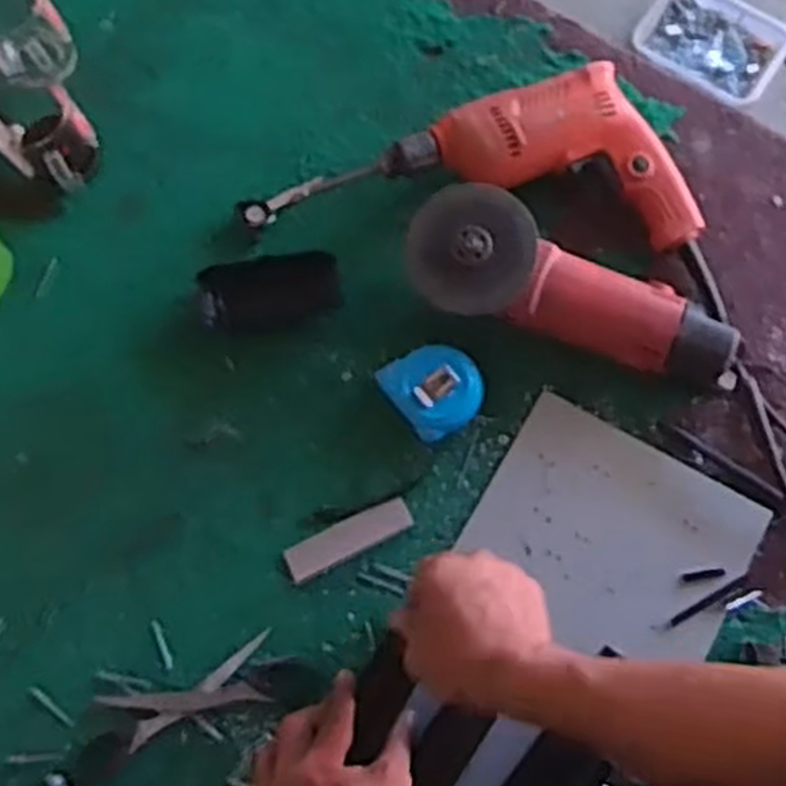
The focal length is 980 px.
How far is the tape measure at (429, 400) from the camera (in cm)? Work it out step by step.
Edges: (405, 355), (465, 427)
True size ≈ 7.3 cm
Apparent size = √((465 - 405)² + (427 - 355)²) = 94 px
Depth = focal length · true size / apparent size = 980 · 7.3 / 94 = 76.1 cm
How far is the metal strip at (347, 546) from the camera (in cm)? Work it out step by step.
Edges: (285, 570), (408, 508)
True size ≈ 10.4 cm
Apparent size = √((408 - 285)² + (570 - 508)²) = 138 px
Depth = focal length · true size / apparent size = 980 · 10.4 / 138 = 73.9 cm
